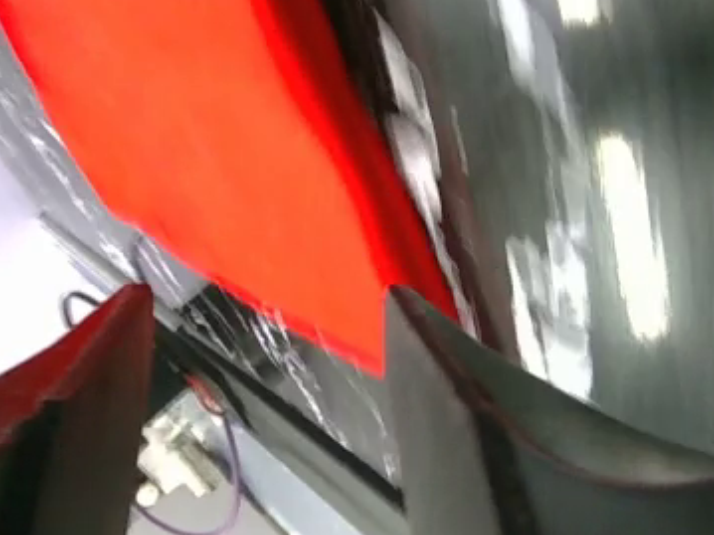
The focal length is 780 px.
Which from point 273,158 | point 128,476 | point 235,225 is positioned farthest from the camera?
point 235,225

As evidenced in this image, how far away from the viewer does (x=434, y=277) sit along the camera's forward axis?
212 millimetres

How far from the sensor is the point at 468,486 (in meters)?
0.085

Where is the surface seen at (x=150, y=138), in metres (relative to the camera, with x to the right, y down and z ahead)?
(-0.075, -0.047, 0.274)

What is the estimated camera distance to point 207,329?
53.8 cm

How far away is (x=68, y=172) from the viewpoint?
0.546 meters

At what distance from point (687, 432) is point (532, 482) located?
132mm

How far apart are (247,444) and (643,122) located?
703 mm

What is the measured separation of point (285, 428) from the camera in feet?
1.855

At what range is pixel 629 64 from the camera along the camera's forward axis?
12.0 centimetres

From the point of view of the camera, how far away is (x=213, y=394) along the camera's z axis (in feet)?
2.172

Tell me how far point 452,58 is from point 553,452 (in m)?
0.093

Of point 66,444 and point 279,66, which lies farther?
point 279,66

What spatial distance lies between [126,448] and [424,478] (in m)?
0.044

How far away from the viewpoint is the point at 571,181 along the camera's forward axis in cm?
14.9

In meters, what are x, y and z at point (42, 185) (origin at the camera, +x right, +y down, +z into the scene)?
(-0.289, -0.074, 0.688)

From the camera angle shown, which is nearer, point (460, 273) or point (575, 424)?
point (575, 424)

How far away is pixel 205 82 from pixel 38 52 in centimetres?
14.2

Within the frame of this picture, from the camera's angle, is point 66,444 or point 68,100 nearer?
point 66,444

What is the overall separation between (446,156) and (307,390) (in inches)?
11.15

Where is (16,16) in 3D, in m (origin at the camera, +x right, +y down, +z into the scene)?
(-0.138, -0.101, 0.295)

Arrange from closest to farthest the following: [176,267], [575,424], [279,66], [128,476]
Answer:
1. [575,424]
2. [128,476]
3. [279,66]
4. [176,267]

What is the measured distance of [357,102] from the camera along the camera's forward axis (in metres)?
0.177
